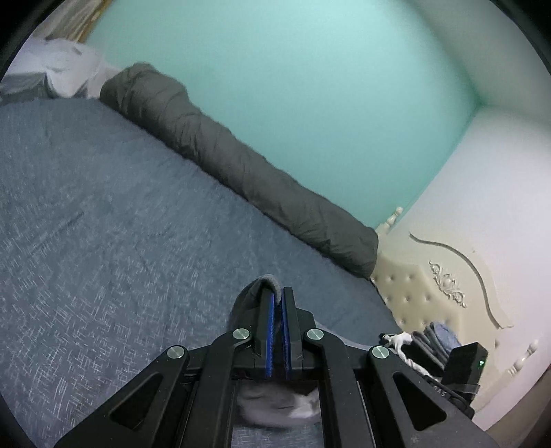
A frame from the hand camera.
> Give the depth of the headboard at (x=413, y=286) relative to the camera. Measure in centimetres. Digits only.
109.8
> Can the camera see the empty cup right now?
no
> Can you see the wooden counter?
no
